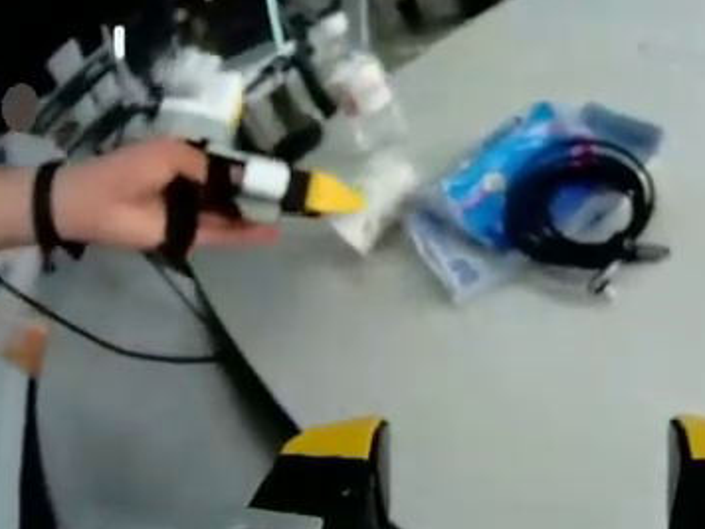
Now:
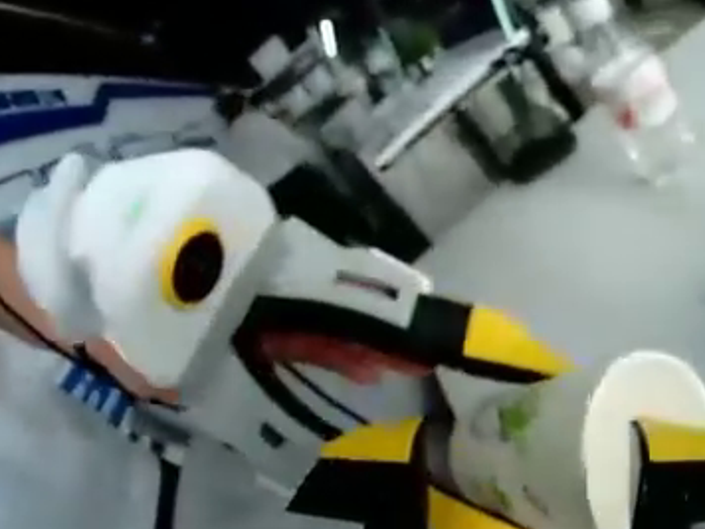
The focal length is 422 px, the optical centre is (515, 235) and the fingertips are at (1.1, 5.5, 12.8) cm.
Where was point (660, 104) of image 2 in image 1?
[377, 95]
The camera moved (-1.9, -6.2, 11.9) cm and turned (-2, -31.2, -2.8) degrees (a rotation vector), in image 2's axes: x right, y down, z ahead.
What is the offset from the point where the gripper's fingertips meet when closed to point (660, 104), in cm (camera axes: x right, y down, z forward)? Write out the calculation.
In image 1: (377, 95)
Lens distortion: too large to triangulate
Estimated depth ≈ 31.0 cm
Right of the camera ≈ 11.5 cm
Down from the camera ≈ -10.5 cm
From the fingertips = (right, down, depth) - fingertips = (11.5, -10.5, 31.0) - (1.1, 5.5, 12.8) = (10.4, -16.0, 18.2) cm
Would closing now pinch that exact spot? no
